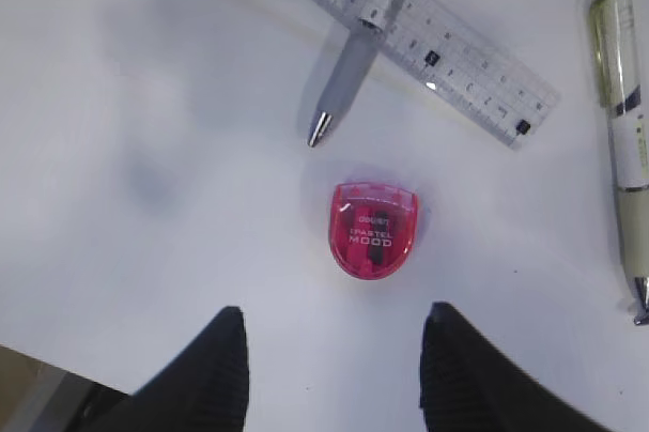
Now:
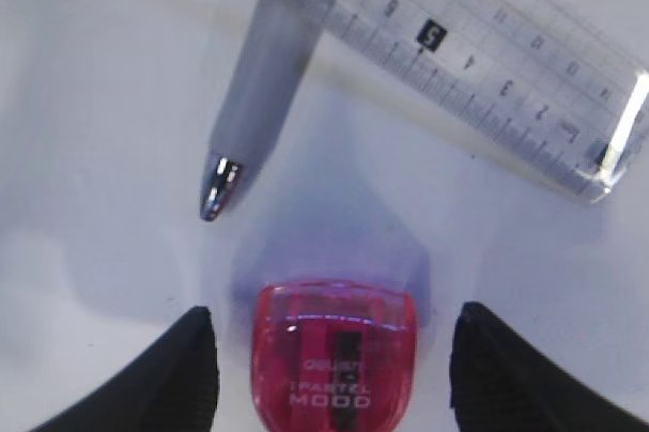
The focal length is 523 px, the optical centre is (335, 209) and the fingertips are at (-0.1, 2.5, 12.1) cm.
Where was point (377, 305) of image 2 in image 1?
[398, 196]
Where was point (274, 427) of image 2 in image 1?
[339, 257]
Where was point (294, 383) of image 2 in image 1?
[352, 229]
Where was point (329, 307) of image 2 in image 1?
[372, 194]
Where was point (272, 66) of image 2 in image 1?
[352, 67]
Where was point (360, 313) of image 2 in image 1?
[388, 198]
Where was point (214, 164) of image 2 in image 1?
[318, 115]
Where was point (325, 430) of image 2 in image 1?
[366, 258]
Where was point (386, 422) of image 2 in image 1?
[399, 258]
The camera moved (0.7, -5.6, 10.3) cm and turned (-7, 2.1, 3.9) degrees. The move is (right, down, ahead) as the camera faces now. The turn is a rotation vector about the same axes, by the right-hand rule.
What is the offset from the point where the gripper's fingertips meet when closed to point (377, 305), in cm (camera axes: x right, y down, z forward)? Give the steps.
Match in image 1: (398, 196)
Lens distortion: small
Corrected for the turn = (398, 196) rotated by (7, -2.1, -3.9) degrees = (376, 128)
Parallax in y = 128 − 305 = -177 px
Pixels from centre = 128 − 209 = -81 px
Depth = (focal length × move down − pixels from centre × move ahead) ÷ parallax = (523 × (-5.6) − (-81) × 10.3) ÷ (-177) = (-2928.8 − (-834.3)) ÷ (-177) = -2094.5 ÷ (-177) = 11.8 cm
Right of the camera = (x − centre x) × depth ÷ focal length = (377 − 335) × 11.8 ÷ 523 = 0.9 cm
Down from the camera = (y − centre y) × depth ÷ focal length = (305 − 209) × 11.8 ÷ 523 = 2.2 cm
From the fingertips = (right, down, depth) − fingertips = (0.9, 2.2, 11.8) − (-0.1, 2.5, 12.1) = (1.0, -0.3, -0.3) cm
Is that point where the fingertips would close? yes
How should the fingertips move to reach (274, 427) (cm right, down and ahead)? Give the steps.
Match in image 1: (339, 257)
Lens distortion: small
Corrected for the turn = (339, 257) rotated by (7, -2.1, -3.9) degrees = (321, 193)
Parallax in y = 193 − 427 = -234 px
Pixels from centre = 193 − 209 = -16 px
Depth = (focal length × move down − pixels from centre × move ahead) ÷ parallax = (523 × (-5.6) − (-16) × 10.3) ÷ (-234) = (-2928.8 − (-164.8)) ÷ (-234) = -2764 ÷ (-234) = 11.8 cm
Right of the camera = (x − centre x) × depth ÷ focal length = (274 − 335) × 11.8 ÷ 523 = -1.4 cm
Down from the camera = (y − centre y) × depth ÷ focal length = (427 − 209) × 11.8 ÷ 523 = 4.9 cm
From the fingertips = (right, down, depth) − fingertips = (-1.4, 4.9, 11.8) − (-0.1, 2.5, 12.1) = (-1.3, 2.4, -0.3) cm
Is that point where the fingertips would close? no
